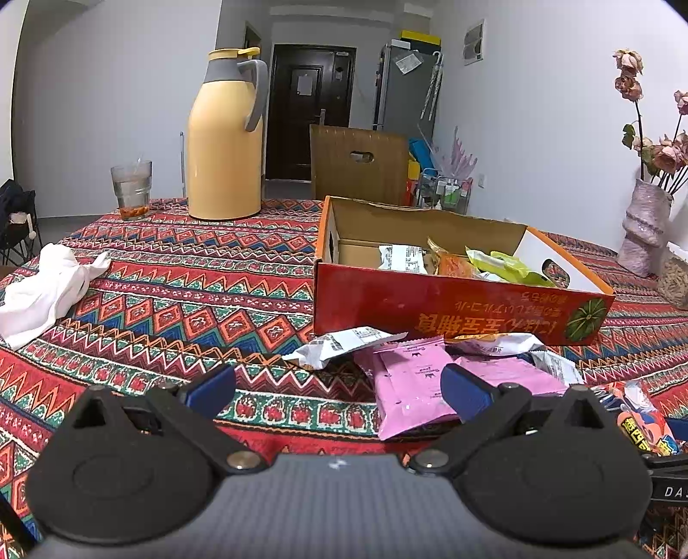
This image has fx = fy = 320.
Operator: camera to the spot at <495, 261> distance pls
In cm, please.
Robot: 37.9 centimeters
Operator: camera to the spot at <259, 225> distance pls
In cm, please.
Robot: 51.3 centimeters
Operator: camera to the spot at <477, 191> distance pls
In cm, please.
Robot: 184.4 centimeters
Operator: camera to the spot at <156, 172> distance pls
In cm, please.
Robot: 240.1 centimeters
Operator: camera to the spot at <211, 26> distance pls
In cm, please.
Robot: 181.7 centimeters
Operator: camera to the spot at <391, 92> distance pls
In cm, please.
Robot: 255.4 centimeters
